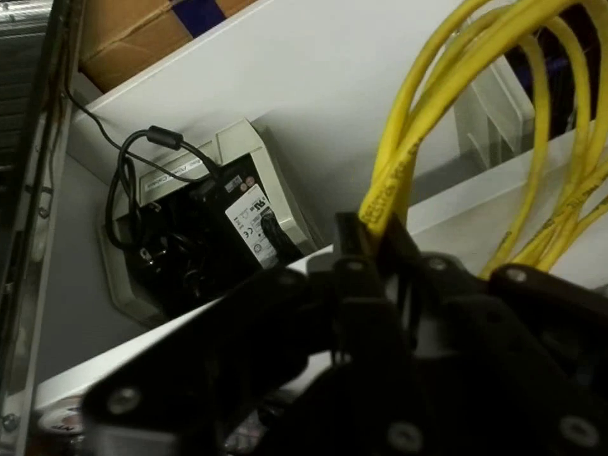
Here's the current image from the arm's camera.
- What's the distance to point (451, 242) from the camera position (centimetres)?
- 26.5 centimetres
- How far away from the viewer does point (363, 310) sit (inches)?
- 3.9 inches
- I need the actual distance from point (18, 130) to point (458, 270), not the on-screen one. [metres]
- 0.437 metres
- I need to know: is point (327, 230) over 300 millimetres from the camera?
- yep
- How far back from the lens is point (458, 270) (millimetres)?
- 128 millimetres
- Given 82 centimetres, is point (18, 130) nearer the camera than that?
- yep
